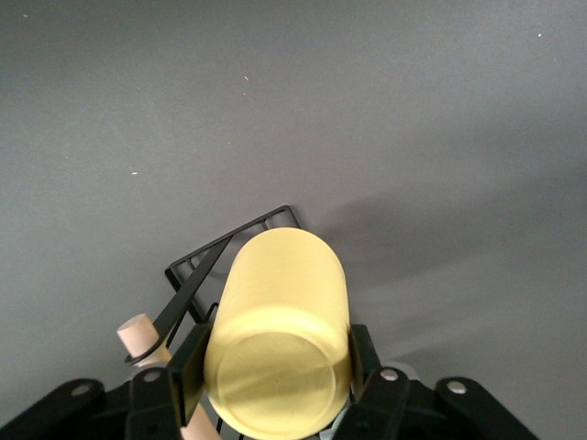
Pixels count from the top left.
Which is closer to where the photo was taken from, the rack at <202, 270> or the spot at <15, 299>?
The rack at <202, 270>.

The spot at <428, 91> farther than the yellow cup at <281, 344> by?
167 mm.

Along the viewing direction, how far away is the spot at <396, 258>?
329 mm.

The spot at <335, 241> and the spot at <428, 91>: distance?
151 mm.

